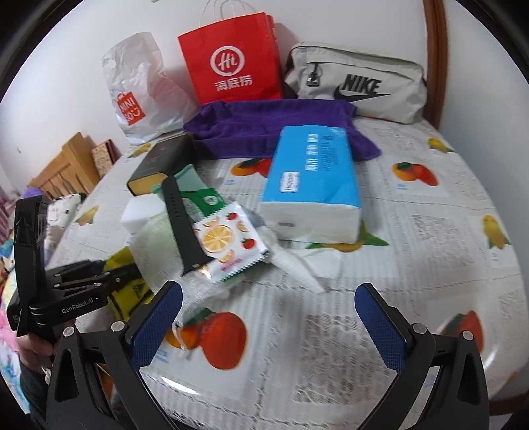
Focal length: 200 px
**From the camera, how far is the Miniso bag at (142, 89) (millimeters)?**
348 millimeters.

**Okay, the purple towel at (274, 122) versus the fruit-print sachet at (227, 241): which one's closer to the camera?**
The fruit-print sachet.

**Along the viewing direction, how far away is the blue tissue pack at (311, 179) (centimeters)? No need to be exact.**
18 centimeters.

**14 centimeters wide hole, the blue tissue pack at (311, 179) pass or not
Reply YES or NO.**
YES.

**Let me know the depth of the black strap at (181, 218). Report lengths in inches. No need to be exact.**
7 inches.

